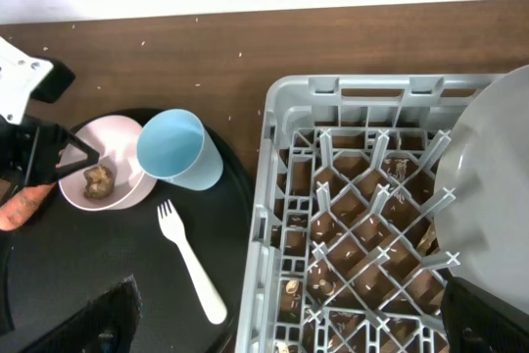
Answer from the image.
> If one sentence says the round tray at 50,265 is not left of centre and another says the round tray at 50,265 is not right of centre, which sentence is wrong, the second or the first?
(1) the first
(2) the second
1
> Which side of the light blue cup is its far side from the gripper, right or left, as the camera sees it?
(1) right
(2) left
2
